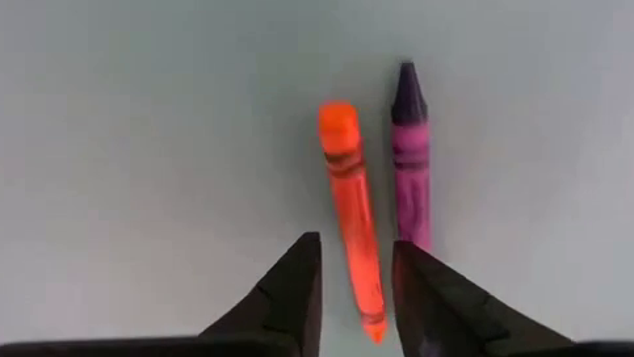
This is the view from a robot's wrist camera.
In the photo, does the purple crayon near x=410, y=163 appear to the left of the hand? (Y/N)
N
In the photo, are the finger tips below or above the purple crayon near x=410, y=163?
below
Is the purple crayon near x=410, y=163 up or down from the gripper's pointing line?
up
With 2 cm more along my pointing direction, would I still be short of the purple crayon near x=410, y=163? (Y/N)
N
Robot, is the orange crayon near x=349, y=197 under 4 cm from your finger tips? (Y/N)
Y
